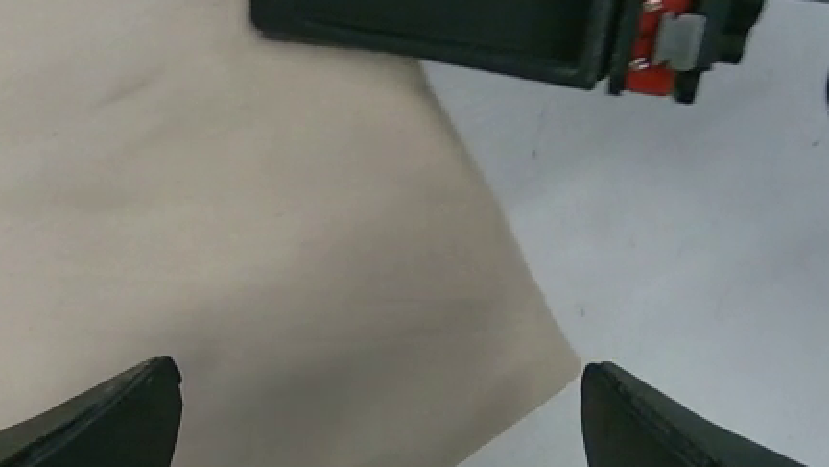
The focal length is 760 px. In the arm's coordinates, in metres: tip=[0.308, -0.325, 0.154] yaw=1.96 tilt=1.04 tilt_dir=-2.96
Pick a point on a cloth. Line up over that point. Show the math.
Cloth: at (70, 179)
Going straight down, the gripper lands at: (283, 376)
Gap right in the picture ≈ -0.074 m
Gap up in the picture ≈ 0.065 m
Picture right, in the arm's axes = (cos(yaw), sin(yaw)) = (cos(1.96), sin(1.96)) = (-0.379, 0.925)
Picture up, in the arm's axes = (-sin(yaw), cos(yaw)) = (-0.925, -0.379)
Move = gap right × picture right + gap up × picture up = -0.074 × (-0.379, 0.925) + 0.065 × (-0.925, -0.379) = (-0.032, -0.093) m
Target = tip + move = (0.308, -0.325) + (-0.032, -0.093) = (0.276, -0.418) m
Distance to move = √((-0.032)² + (-0.093)²) = 0.098 m
Lined up to begin with (within 0.02 m)? 0.098 ≥ 0.02, so no
